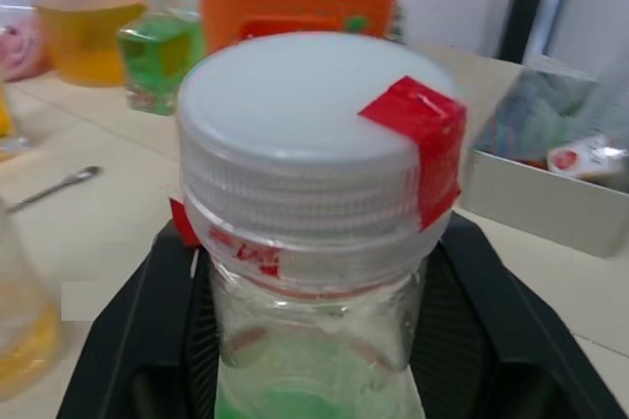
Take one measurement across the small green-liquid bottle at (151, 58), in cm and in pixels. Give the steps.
True span ≈ 11.3 cm
Opposite edges: (131, 106), (174, 7)
Apparent span = √((174 - 131)² + (106 - 7)²) = 108 px
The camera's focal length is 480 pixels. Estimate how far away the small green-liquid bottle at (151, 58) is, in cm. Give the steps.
Distance from the camera = focal length · true span / apparent span = 480 · 11.3 / 108 = 50.2 cm
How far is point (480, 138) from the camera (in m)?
0.365
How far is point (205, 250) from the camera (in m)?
0.070
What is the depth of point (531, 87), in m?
0.438
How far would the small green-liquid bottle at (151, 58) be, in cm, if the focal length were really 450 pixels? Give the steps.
Distance from the camera = focal length · true span / apparent span = 450 · 11.3 / 108 = 47.1 cm
